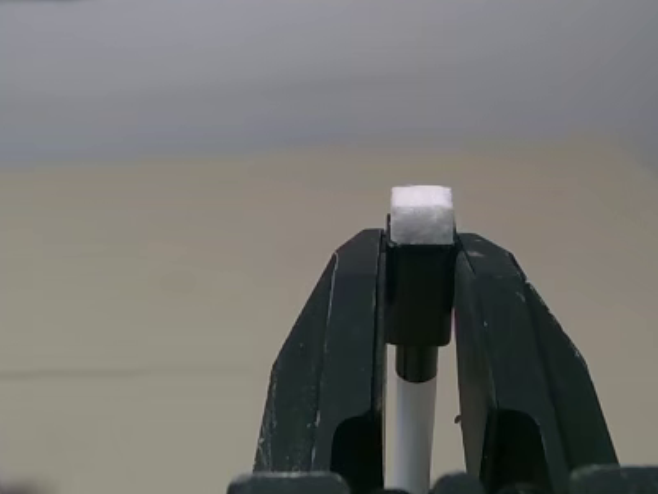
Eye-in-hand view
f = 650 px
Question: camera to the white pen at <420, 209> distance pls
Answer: 5 inches

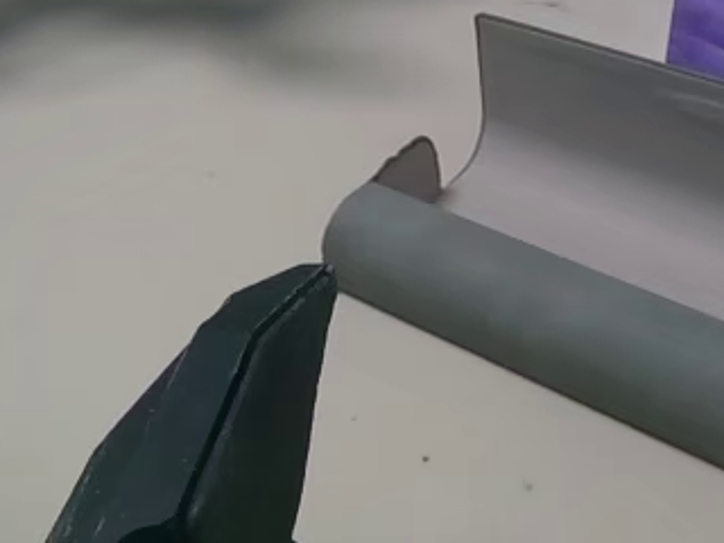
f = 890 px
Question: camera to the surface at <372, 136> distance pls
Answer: 13 inches

